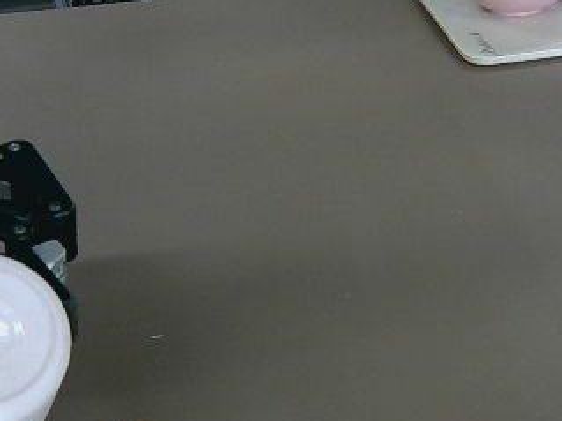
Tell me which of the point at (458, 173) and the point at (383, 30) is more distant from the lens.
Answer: point at (383, 30)
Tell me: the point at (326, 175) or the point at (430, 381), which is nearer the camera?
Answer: point at (430, 381)
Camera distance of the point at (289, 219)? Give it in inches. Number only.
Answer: 32
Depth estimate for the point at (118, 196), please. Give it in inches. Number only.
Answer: 35
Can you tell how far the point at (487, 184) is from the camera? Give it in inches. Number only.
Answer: 33
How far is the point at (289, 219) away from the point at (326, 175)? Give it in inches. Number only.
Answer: 3
